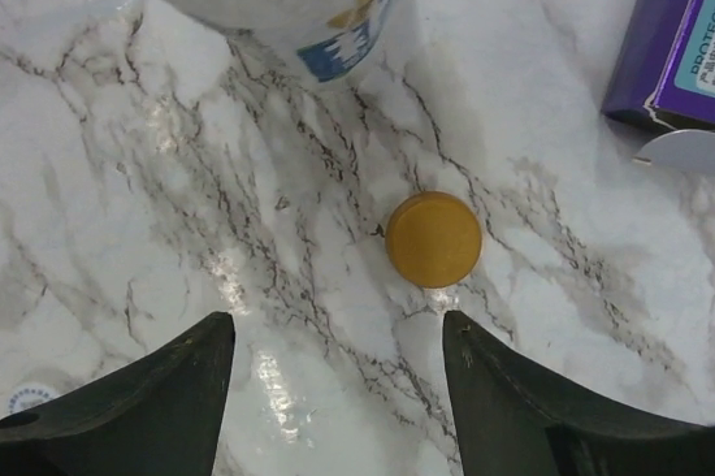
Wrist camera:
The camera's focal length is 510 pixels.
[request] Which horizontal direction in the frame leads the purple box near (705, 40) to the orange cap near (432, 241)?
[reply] left
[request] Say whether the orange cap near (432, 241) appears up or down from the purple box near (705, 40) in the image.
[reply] down
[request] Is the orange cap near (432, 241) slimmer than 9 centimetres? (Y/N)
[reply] Y
